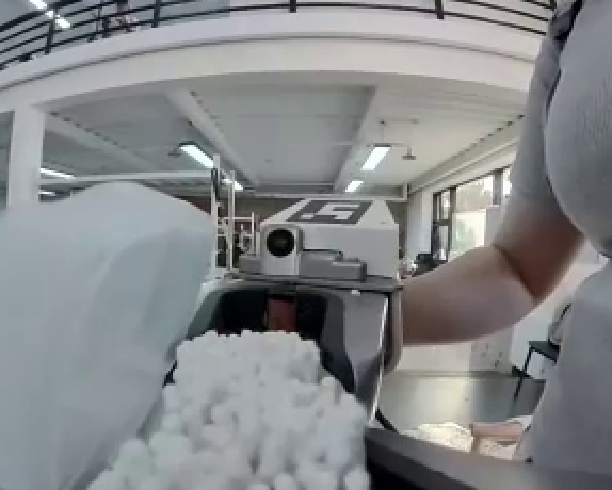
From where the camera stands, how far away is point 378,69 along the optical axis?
2396 millimetres

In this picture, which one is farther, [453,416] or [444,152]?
[444,152]

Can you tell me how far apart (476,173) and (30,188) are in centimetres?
595.6

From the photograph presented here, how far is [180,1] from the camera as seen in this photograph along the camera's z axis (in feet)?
8.517

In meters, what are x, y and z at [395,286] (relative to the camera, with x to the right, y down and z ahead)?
(0.052, 0.023, 0.185)

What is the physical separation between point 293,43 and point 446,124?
237.4cm

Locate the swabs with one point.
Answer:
(242, 450)

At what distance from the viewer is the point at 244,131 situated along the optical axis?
4429 mm

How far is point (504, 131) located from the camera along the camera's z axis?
376.9cm

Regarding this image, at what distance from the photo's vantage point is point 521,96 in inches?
97.22

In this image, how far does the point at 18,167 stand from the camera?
2452 mm

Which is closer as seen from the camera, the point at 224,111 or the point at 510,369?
the point at 510,369

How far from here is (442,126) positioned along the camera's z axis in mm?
3978

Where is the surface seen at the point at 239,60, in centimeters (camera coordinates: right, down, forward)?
(-49.6, -151.4, 240.8)

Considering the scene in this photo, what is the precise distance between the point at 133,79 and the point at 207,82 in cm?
67.3

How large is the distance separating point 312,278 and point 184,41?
9.609ft

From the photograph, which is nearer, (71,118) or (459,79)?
(459,79)

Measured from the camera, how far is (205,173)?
251.9 centimetres

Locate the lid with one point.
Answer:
(69, 335)
